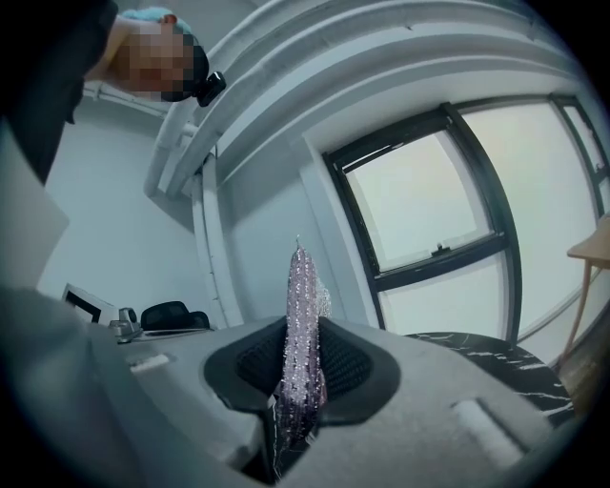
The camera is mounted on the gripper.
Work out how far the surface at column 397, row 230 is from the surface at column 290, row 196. 26.0 in.
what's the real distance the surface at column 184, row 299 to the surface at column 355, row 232 48.5 in.
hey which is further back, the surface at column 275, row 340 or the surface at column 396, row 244 The surface at column 396, row 244.
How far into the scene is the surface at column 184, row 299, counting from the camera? 31.2 in.
